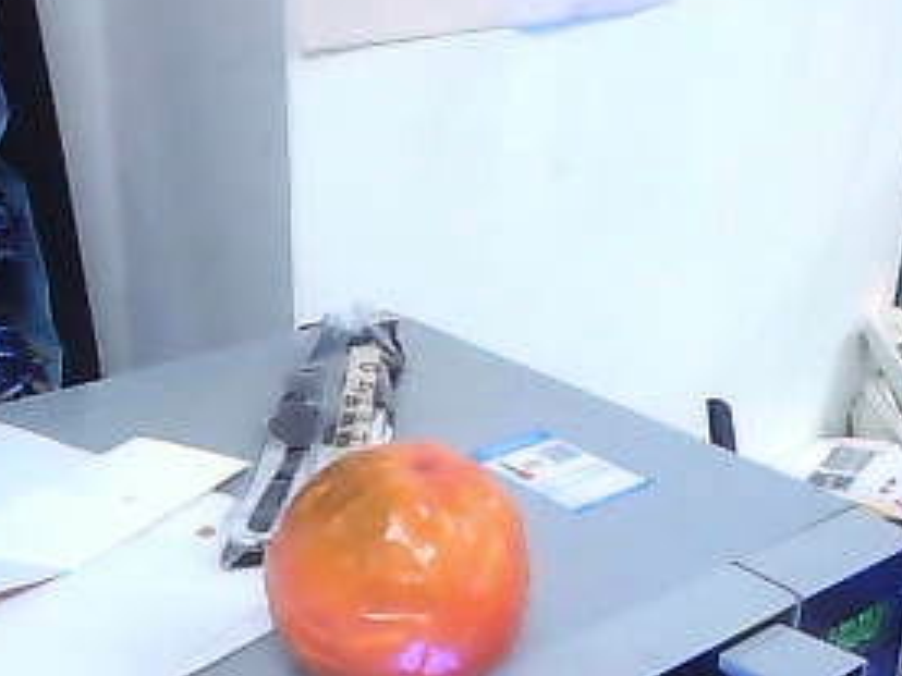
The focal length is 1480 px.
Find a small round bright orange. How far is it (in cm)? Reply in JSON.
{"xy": [397, 576], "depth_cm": 40.4}
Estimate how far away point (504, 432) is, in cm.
62.9
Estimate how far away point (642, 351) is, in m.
1.039
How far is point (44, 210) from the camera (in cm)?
77.4
